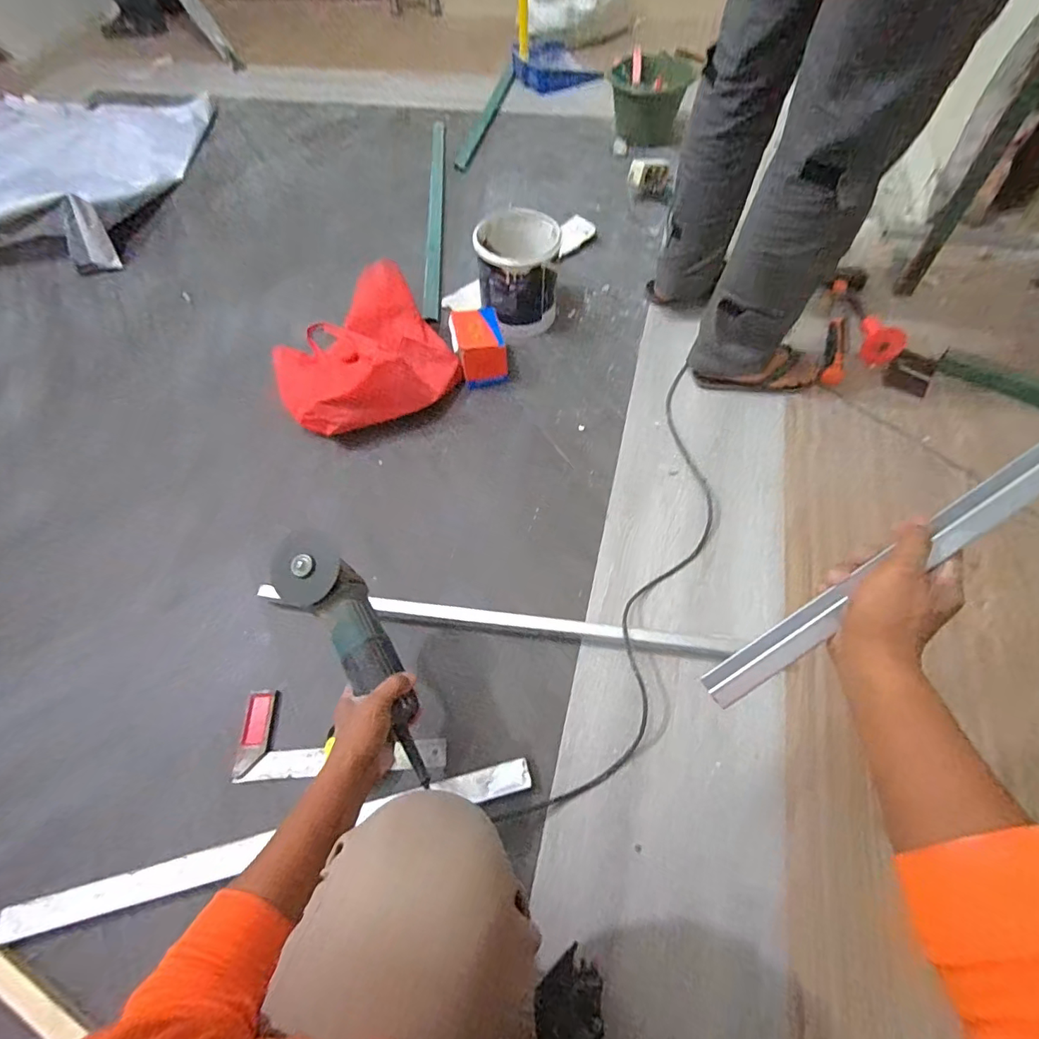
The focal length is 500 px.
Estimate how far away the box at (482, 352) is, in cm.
104.0
